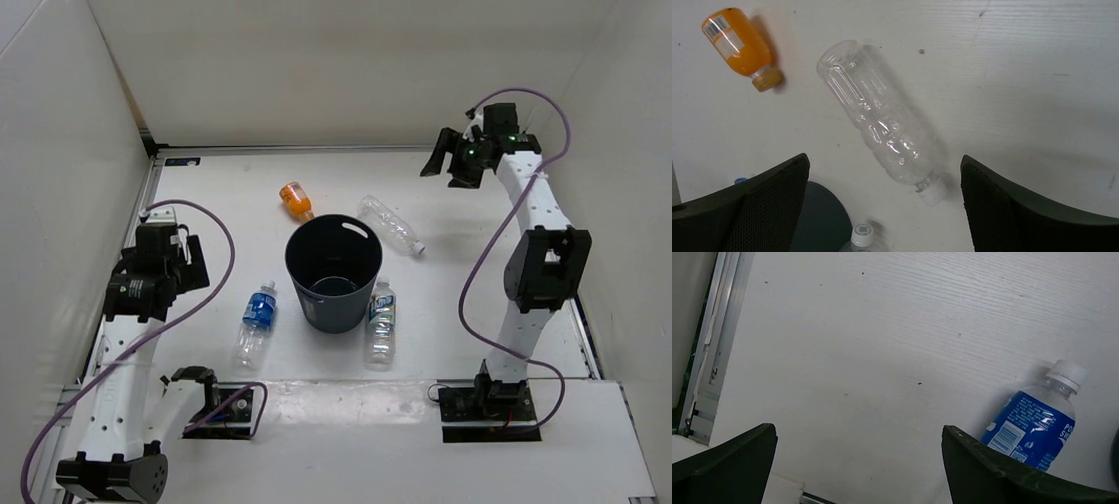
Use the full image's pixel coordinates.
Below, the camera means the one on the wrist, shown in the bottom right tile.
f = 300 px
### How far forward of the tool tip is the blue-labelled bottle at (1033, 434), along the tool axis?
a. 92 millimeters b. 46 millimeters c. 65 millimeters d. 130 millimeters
c

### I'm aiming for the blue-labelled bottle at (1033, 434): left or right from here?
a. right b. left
a

